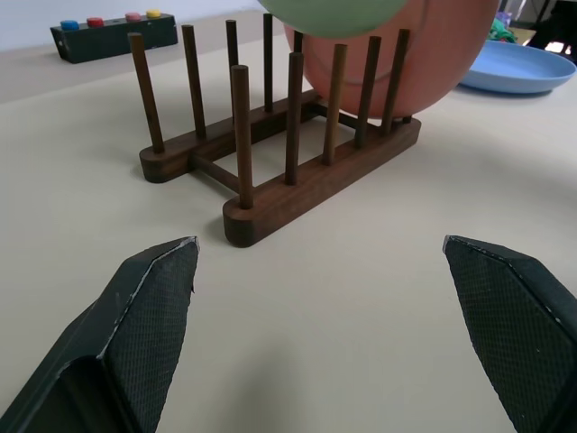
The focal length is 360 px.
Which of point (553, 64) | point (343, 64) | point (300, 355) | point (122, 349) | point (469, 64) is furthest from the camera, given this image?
point (553, 64)

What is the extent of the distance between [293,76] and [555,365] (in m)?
0.178

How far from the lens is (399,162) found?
0.308 metres

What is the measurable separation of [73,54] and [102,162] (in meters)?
0.294

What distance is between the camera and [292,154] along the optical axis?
22.6 centimetres

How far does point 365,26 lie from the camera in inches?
8.53

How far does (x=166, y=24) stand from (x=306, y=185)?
468 mm

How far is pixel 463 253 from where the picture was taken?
0.308 ft

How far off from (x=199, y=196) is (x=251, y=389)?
0.486ft

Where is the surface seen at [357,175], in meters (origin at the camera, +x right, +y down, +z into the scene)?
(0.054, -0.032, 0.280)

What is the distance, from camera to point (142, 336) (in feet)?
0.220

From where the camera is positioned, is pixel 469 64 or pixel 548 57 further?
pixel 548 57

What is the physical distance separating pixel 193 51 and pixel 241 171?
0.372 feet

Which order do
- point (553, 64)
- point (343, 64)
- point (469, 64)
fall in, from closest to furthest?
point (343, 64), point (469, 64), point (553, 64)

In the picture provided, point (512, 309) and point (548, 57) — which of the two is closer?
point (512, 309)

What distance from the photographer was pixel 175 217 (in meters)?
0.234

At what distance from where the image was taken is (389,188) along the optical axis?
0.905 feet

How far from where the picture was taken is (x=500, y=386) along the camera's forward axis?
0.251 feet

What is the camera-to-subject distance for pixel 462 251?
0.095 m

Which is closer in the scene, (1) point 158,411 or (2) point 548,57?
(1) point 158,411

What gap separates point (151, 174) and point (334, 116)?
13.8cm

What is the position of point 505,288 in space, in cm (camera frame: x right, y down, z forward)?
(4.6, 1.5, 7.5)

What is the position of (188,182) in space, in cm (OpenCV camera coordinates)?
(-7.4, -2.5, 26.8)
